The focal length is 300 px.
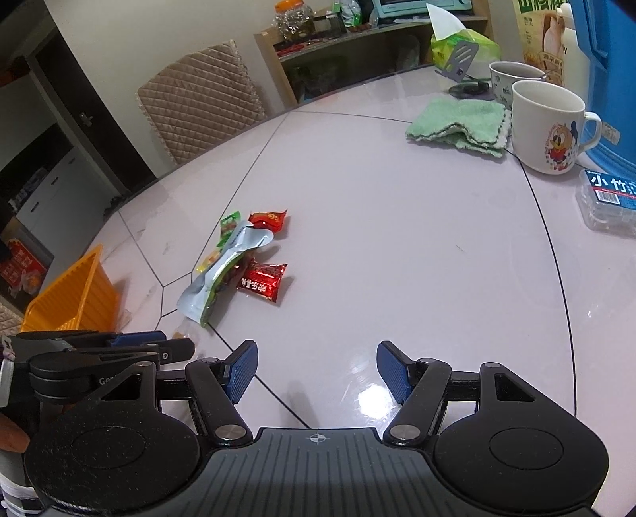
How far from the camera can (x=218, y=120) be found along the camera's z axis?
3.263 ft

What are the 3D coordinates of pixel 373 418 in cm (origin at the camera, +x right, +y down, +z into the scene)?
(3.6, 9.4, 17.6)

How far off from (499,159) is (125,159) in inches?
130.26

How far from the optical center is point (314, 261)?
10.65 inches

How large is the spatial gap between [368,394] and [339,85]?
1353mm

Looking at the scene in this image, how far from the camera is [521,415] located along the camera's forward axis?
54 mm

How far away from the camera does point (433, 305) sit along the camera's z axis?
0.21 metres

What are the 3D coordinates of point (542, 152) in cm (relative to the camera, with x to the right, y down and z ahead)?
(22.4, -12.2, 21.5)

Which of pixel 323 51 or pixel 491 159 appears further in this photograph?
pixel 323 51

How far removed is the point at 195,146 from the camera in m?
1.04

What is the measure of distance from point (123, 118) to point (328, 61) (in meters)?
0.99

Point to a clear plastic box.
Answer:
(608, 203)

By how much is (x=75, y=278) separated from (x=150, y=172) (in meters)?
2.95

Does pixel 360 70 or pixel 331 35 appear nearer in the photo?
pixel 331 35

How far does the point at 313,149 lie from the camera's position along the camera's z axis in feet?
1.30

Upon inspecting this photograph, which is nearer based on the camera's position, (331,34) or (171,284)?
(171,284)

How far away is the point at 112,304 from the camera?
329 mm

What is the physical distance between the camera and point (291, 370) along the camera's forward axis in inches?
8.45
